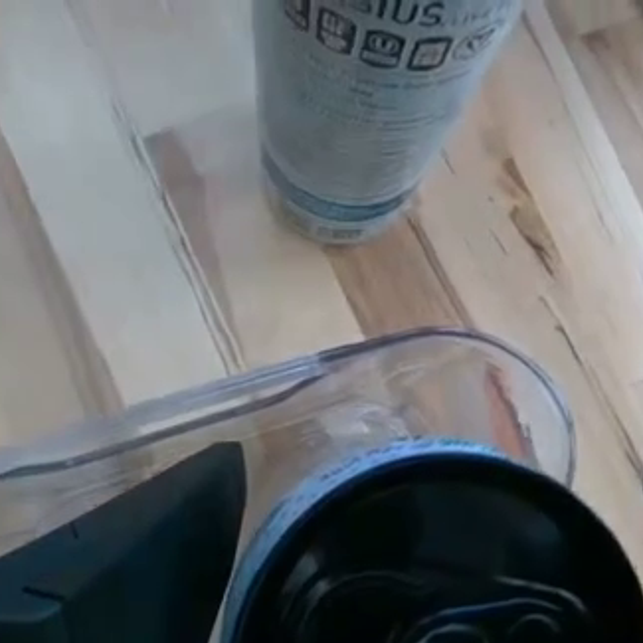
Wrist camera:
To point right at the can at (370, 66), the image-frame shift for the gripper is up.
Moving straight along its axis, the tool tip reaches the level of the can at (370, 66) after 4.5 cm.
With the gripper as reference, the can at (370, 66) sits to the left.
